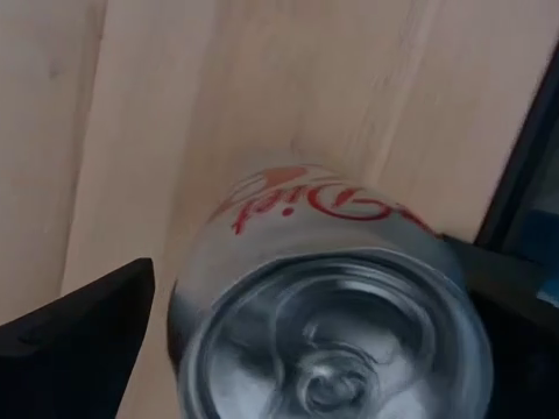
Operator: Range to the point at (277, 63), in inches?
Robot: Approximately 6.9 in.
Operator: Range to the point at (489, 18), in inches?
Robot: Approximately 7.0 in.
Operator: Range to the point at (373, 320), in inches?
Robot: Approximately 3.0 in.
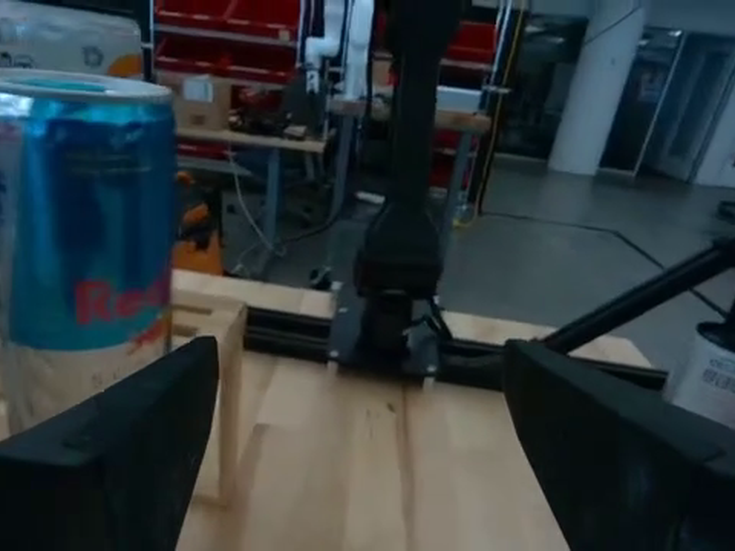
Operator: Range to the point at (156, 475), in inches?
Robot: Approximately 2.8 in.
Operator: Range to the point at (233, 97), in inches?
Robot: Approximately 111.8 in.
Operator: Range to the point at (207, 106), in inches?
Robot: Approximately 94.9 in.
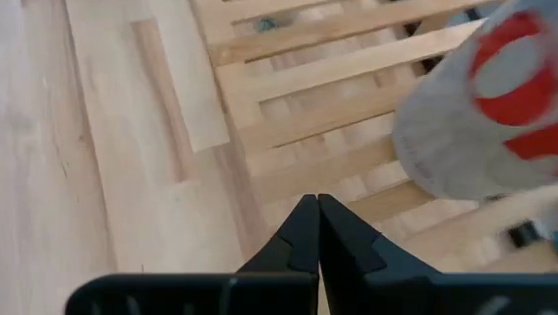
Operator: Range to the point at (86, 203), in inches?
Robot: Approximately 12.4 in.
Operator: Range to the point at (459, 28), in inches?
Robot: Approximately 7.8 in.
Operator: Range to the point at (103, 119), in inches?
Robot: Approximately 13.4 in.
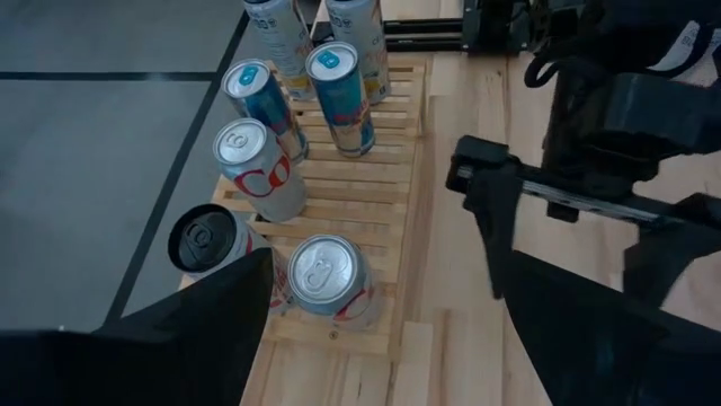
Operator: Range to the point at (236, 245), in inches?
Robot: Approximately 10.2 in.
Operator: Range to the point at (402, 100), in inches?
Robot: Approximately 19.3 in.
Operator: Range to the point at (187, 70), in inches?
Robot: Approximately 89.5 in.
